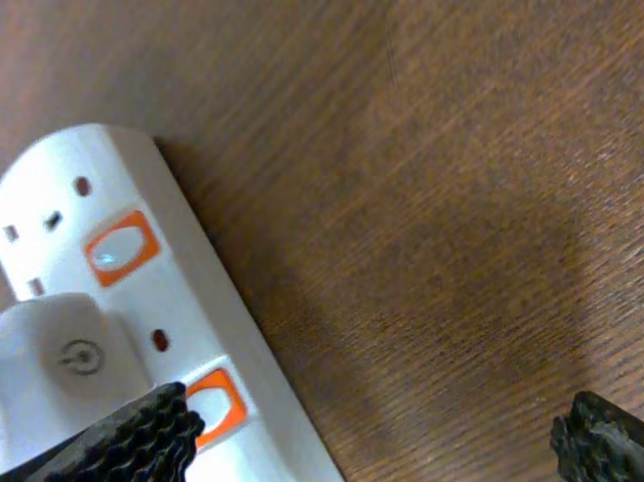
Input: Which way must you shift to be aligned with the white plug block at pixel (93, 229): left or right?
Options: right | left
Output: left
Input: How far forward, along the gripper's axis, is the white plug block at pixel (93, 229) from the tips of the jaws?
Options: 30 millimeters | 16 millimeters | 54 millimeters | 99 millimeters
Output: 54 millimeters
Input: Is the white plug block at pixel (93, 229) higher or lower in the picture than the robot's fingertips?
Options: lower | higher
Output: higher
